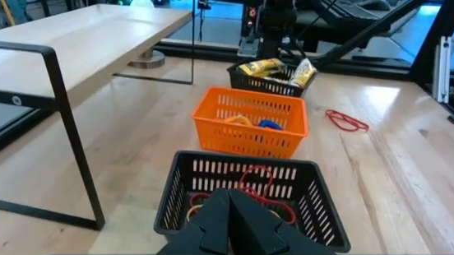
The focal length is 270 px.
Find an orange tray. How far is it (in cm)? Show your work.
Location: (225, 136)
Edge pixels: (192, 115), (308, 130)
Span in the image = sqrt((308 - 192)**2 + (130 - 115)**2) = 117 px
Physical span ~ 15.8 cm
Distance = focal length * physical span / span in the image = 270 * 15.8 / 117 = 36.5 cm
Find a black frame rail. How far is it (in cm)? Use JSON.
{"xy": [55, 104], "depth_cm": 19.8}
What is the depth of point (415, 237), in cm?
28.8
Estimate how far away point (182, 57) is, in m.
0.774
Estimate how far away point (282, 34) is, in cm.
67.8
